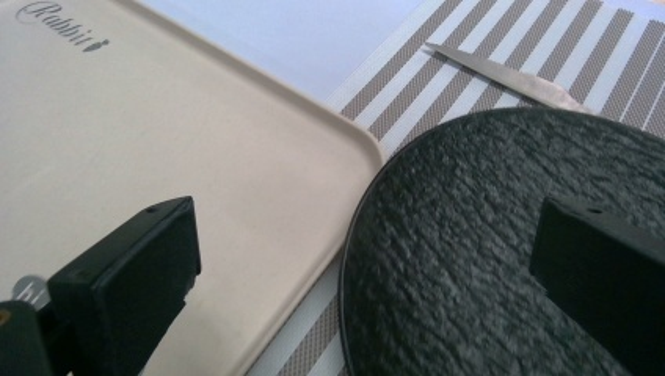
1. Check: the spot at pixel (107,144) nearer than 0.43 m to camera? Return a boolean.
true
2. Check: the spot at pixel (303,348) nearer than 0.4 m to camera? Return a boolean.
true
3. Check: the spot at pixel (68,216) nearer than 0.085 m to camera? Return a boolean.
false
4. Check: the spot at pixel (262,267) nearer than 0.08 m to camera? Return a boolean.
false
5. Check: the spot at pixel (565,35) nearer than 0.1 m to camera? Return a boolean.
false
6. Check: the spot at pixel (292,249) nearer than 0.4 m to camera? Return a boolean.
true
